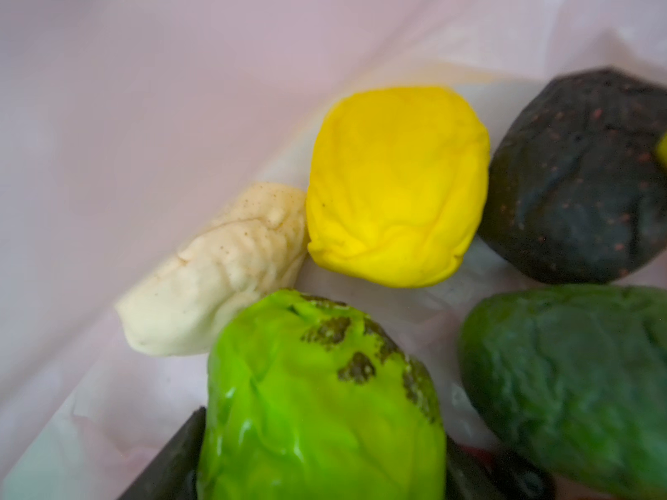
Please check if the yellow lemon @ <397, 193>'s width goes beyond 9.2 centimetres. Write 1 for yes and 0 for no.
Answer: 0
